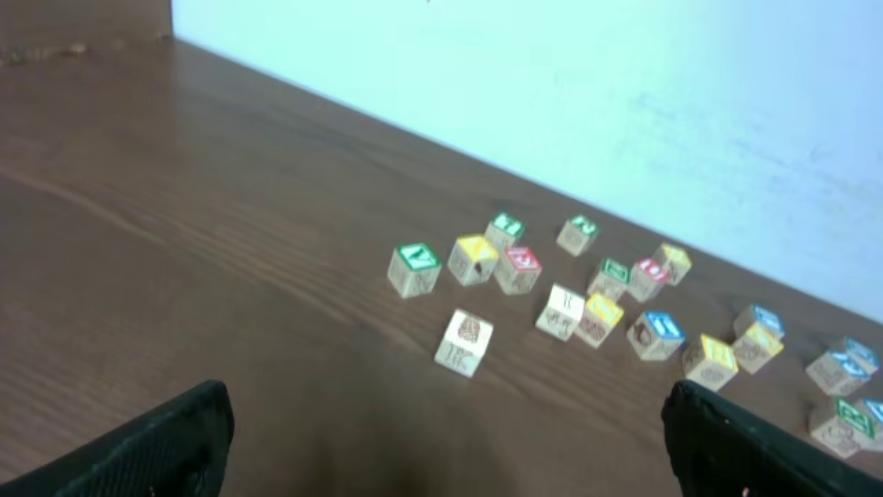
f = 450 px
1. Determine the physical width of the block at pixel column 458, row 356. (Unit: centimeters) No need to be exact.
That'd be about 3 cm.
